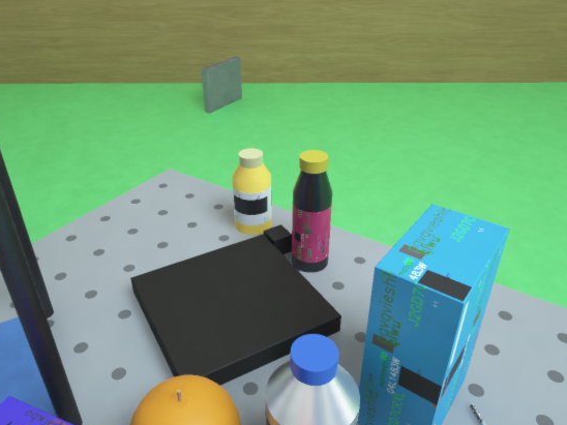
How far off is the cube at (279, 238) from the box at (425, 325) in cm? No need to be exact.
29 cm
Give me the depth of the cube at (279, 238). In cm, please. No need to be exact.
59 cm
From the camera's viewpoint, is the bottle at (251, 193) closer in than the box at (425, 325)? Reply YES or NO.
NO
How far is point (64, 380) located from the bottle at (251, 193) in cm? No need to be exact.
31 cm
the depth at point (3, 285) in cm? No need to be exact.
55 cm
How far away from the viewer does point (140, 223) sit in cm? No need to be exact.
66 cm
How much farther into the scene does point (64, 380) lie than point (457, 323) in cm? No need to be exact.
7 cm
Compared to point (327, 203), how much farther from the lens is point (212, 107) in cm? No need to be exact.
222 cm
